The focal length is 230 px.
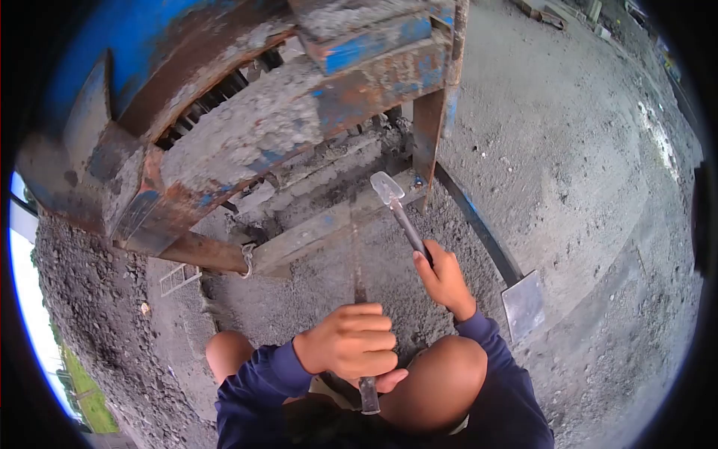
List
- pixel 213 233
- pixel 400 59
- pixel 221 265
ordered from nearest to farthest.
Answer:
pixel 400 59, pixel 221 265, pixel 213 233

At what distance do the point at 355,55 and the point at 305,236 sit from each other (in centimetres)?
36.6

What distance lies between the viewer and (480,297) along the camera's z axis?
0.559m

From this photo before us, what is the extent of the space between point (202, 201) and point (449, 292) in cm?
35.1

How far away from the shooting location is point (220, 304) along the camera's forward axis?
0.692 metres

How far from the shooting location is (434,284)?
0.331 meters

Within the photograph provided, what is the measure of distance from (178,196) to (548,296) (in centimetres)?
88.6

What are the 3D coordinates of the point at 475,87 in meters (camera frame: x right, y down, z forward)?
(0.492, -0.571, 0.774)

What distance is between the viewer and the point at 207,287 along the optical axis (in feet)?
2.264

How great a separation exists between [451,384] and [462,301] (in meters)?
0.140

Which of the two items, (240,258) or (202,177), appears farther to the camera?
(240,258)

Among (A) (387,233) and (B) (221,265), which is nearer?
(B) (221,265)

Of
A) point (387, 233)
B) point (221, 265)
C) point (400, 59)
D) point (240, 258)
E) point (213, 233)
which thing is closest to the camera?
point (400, 59)

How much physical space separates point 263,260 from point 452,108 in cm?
55.2

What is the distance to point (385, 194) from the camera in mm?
316

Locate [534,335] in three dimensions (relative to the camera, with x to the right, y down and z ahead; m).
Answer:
(0.539, 0.360, 0.491)

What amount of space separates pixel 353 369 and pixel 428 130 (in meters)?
0.311

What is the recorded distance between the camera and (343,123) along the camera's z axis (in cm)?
19.6

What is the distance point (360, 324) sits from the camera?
0.675 ft

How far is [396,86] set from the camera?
18.0cm

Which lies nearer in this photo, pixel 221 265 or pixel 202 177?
pixel 202 177

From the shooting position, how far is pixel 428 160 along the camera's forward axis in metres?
0.368

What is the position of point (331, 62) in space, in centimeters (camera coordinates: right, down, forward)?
(-2.1, -11.5, 13.8)
